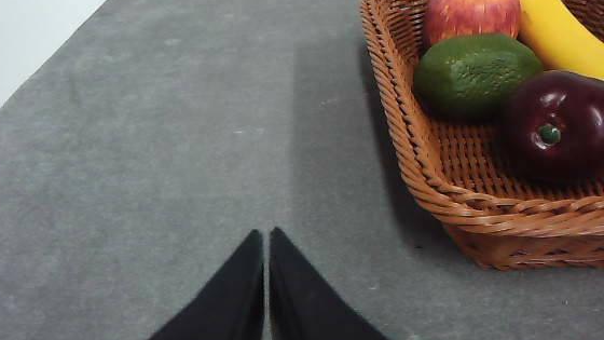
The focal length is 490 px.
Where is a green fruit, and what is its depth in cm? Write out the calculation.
Location: (468, 73)
Edge pixels: (430, 109), (510, 37)
Apparent size = sqrt((510 - 430)**2 + (109 - 37)**2) = 108 px
Physical size ~ 6.9 cm
Depth = focal length * physical size / apparent size = 490 * 6.9 / 108 = 31.3 cm
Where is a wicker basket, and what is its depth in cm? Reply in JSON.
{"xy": [509, 221], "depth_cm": 19.7}
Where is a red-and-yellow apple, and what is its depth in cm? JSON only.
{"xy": [470, 5], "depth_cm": 35.4}
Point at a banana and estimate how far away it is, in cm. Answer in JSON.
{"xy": [564, 44], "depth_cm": 33.9}
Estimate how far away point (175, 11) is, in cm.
63.7
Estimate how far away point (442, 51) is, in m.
0.322
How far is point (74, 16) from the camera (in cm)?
74.0
